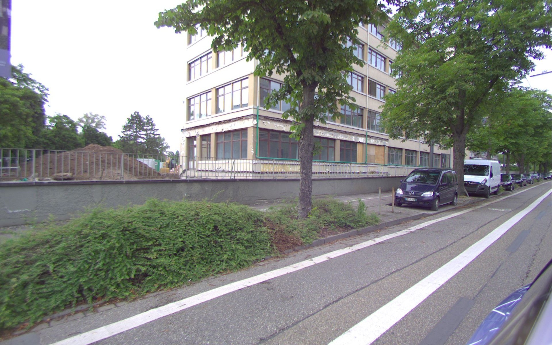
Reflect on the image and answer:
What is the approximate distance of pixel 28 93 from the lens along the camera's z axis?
26007 millimetres

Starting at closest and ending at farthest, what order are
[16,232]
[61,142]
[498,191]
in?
1. [16,232]
2. [498,191]
3. [61,142]

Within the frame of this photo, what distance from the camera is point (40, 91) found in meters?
26.4

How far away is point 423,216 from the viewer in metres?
10.3

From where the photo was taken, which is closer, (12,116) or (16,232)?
(16,232)

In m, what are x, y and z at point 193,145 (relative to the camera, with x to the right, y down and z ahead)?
(-8.51, -2.42, 30.72)

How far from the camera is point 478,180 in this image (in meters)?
18.1

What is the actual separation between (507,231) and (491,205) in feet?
24.2

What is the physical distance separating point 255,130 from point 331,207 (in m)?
16.2

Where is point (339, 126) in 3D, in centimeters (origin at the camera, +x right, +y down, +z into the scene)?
(737, -449, 3106)

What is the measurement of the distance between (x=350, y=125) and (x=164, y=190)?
27.2 m

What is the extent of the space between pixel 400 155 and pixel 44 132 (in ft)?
248

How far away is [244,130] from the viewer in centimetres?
2401

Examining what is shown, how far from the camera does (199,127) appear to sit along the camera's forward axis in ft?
96.4

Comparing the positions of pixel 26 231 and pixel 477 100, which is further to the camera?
pixel 477 100

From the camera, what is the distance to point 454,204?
13705 mm

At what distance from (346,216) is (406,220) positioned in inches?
112

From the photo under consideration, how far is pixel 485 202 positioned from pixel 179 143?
1108 inches

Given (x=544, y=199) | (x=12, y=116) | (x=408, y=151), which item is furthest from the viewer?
(x=408, y=151)

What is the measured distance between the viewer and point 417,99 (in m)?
13.5

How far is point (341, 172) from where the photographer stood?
3135 centimetres

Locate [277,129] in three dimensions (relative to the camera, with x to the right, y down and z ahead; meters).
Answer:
(0.41, -3.29, 24.60)

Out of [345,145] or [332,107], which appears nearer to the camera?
[332,107]
